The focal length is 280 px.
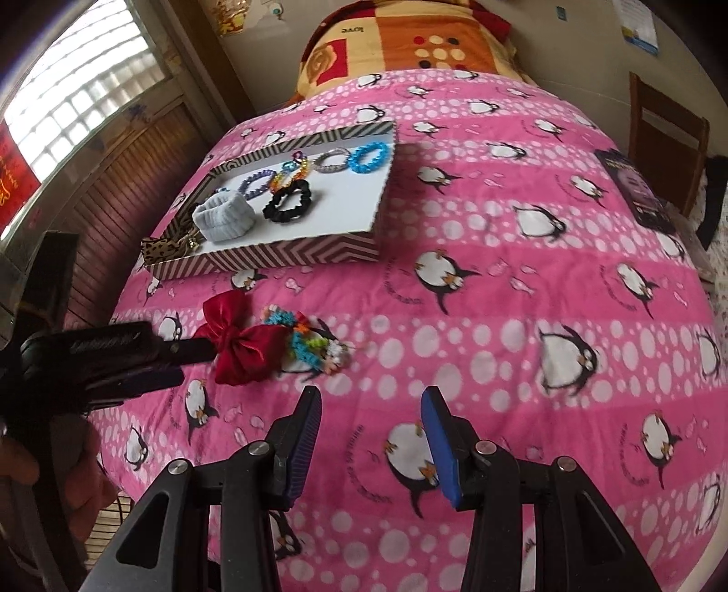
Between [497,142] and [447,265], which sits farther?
[497,142]

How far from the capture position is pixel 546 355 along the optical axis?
0.534 feet

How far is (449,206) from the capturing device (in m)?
0.25

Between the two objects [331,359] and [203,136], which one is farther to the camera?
[203,136]

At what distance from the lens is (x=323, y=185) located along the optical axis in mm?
309

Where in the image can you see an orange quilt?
(409, 46)

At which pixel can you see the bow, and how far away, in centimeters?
(240, 342), 20.9 centimeters

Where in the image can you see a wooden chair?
[669,122]

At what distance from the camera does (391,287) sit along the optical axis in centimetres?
21.8

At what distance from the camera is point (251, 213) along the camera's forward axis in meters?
0.29

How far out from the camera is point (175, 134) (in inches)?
19.69

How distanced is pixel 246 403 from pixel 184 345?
2.79 inches

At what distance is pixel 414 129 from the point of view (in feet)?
1.12

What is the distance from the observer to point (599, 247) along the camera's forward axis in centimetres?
18.9

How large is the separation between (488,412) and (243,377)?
173mm

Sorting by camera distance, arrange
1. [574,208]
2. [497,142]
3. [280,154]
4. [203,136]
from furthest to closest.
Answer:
[203,136] → [280,154] → [497,142] → [574,208]

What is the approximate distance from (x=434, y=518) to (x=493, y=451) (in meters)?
0.10

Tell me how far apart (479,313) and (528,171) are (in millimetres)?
208

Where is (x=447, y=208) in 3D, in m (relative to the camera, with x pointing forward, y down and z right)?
(0.247, -0.110, 0.078)

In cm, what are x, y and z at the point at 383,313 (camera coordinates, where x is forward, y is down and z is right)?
(20.9, -0.7, 1.2)

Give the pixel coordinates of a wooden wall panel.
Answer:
(113, 181)

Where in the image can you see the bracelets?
(309, 342)
